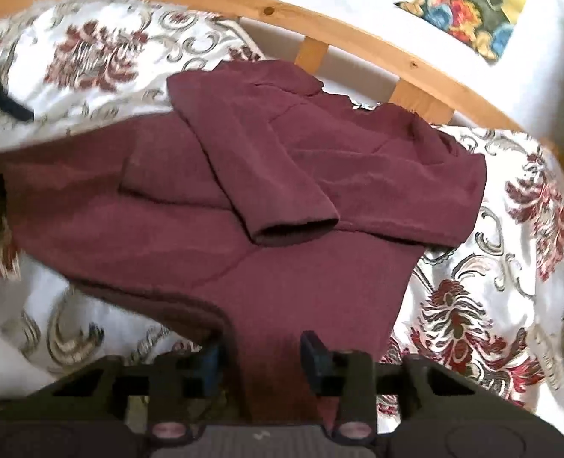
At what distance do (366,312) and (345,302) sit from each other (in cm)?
1.6

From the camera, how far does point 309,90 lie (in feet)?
1.57

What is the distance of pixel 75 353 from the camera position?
0.441 ft

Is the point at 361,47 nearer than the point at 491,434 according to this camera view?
No

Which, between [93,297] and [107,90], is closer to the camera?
[93,297]

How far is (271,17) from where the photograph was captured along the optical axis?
49.9 cm

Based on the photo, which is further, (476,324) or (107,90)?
(107,90)

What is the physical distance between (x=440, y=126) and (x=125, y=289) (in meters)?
0.50

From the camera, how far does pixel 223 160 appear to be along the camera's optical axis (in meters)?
0.28

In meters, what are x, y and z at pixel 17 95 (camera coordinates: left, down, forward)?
(0.327, -0.183, 0.270)

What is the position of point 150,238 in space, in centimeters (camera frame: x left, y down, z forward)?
(9.2, 0.6, 21.1)

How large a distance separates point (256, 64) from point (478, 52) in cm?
43.4

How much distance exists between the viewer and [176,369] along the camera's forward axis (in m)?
0.08

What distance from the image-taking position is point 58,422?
4.4 centimetres

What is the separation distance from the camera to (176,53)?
1.485 feet

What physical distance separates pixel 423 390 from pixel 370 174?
0.29m

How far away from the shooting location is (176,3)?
0.51m

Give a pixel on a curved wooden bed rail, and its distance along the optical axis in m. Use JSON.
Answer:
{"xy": [366, 37], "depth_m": 0.474}
